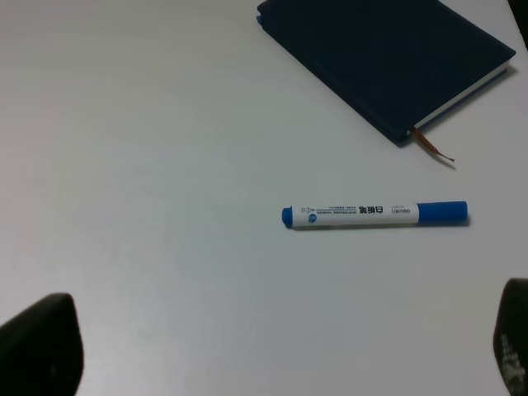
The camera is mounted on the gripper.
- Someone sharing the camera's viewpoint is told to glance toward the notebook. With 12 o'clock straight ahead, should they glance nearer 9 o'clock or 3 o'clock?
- 3 o'clock
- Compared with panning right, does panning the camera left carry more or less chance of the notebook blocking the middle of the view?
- less
